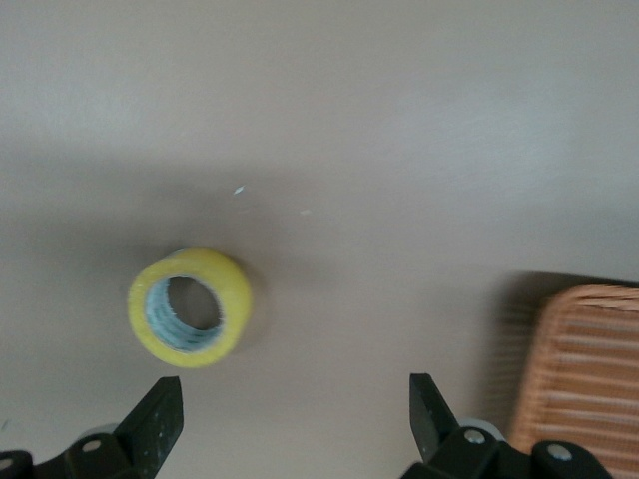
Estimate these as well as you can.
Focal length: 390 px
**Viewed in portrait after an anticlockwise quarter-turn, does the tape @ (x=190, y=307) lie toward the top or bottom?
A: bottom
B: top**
A

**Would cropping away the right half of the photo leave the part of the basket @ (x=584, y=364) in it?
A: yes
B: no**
B

